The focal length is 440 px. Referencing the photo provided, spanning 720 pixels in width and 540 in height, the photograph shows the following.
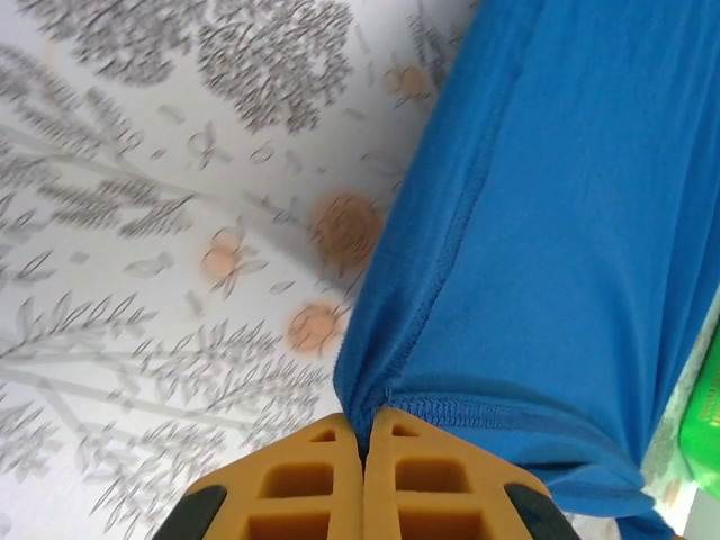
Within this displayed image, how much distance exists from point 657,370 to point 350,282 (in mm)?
349

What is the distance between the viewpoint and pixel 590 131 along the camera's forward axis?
0.838ft

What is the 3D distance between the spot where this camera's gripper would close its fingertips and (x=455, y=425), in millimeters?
132

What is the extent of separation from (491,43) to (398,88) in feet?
0.156

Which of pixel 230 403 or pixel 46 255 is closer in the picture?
pixel 46 255

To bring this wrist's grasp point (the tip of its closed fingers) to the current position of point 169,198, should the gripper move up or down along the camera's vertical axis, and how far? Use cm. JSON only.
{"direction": "up", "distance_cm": 5.6}

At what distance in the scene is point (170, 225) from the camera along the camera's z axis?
12.9 centimetres

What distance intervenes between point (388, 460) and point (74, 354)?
3.72 inches

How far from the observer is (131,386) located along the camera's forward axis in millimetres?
128

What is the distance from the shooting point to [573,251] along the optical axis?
0.264 meters

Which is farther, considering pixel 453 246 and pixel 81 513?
pixel 453 246

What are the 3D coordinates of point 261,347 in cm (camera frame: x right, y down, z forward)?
(-3.2, 2.7, 15.4)

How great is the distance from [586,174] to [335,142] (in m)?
0.176

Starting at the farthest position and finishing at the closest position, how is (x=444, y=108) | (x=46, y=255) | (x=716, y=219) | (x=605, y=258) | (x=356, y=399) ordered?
(x=716, y=219) > (x=605, y=258) > (x=444, y=108) > (x=46, y=255) > (x=356, y=399)

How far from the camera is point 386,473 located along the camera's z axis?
0.067 metres

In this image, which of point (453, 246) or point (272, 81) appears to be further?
point (453, 246)

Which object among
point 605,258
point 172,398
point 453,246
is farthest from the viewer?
point 605,258

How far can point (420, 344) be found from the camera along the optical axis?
19.6 centimetres

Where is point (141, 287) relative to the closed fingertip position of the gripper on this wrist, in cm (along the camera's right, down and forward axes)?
(-6.3, -3.0, 3.3)

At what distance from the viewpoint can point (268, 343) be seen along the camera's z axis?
0.511ft

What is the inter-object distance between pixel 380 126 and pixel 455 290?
0.082m

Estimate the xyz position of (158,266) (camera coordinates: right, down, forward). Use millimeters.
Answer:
(-57, -1, 128)

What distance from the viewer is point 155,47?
120mm

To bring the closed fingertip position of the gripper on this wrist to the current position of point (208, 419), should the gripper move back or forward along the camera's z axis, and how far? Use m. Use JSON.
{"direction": "forward", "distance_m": 0.052}

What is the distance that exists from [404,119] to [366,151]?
0.96 inches

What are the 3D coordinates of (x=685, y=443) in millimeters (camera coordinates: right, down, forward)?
(397, 209, 527)

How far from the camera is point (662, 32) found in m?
0.281
